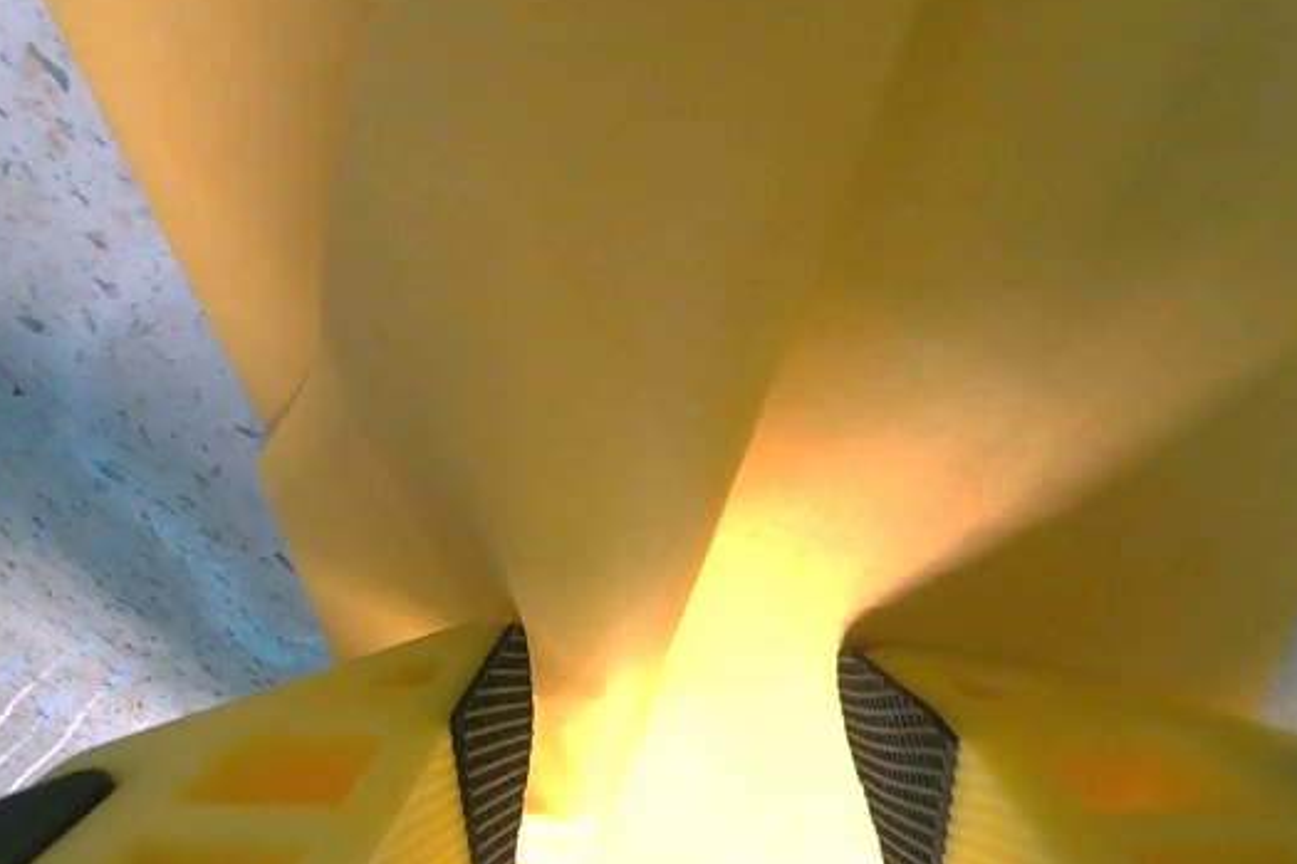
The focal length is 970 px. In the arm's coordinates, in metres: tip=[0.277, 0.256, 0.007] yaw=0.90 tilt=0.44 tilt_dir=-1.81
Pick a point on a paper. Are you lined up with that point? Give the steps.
Paper: pixel (686, 201)
Where the gripper would land: (709, 658)
Gap right in the picture ≈ 0.000 m
Gap up in the picture ≈ 0.052 m
Picture right, in the arm's axes = (cos(yaw), sin(yaw)) = (cos(0.90), sin(0.90)) = (0.622, 0.783)
Picture up, in the arm's axes = (-sin(yaw), cos(yaw)) = (-0.783, 0.622)
Move = gap right × picture right + gap up × picture up = 0.000 × (0.622, 0.783) + 0.052 × (-0.783, 0.622) = (-0.041, 0.032) m
Target = tip + move = (0.277, 0.256) + (-0.041, 0.032) = (0.236, 0.288) m
Distance to move = √((-0.041)² + 0.032²) = 0.052 m
Lined up (within 0.02 m)? 0.052 ≥ 0.02, so no
